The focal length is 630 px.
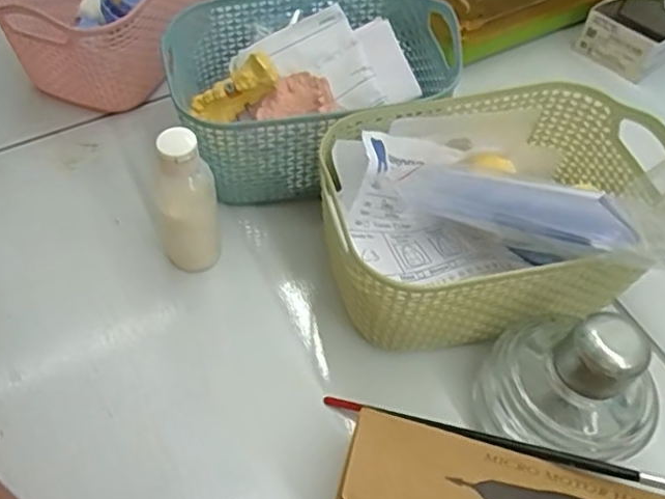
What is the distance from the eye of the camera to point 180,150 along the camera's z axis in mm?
309

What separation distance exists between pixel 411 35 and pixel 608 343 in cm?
25.0

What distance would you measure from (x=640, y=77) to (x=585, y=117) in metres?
0.150

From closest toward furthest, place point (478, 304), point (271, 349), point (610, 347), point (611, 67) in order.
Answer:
point (610, 347)
point (478, 304)
point (271, 349)
point (611, 67)

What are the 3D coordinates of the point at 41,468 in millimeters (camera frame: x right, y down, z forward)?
(-151, 114, 314)

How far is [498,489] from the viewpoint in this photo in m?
0.287

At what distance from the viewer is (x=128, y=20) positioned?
15.42 inches

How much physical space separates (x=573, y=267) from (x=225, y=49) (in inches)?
10.40

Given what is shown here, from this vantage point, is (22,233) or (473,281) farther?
(22,233)

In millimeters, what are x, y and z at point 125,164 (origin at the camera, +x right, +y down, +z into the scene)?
(-144, -59, 424)

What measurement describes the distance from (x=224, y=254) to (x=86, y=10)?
0.260 m

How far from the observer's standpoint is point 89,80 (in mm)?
427

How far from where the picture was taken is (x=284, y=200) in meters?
0.408

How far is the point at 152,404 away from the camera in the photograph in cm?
33.7

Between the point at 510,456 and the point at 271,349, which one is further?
the point at 271,349

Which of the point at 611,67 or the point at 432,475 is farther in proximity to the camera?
the point at 611,67

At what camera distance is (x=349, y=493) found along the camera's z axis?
27.8 centimetres

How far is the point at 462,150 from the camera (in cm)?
38.8

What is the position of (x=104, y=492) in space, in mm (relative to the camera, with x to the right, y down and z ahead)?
(-116, 123, 311)

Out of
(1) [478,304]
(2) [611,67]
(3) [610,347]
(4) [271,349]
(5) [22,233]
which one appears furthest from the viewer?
(2) [611,67]

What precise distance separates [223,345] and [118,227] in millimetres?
109

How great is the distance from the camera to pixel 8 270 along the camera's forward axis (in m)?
0.383

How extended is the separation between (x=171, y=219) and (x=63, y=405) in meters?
0.119
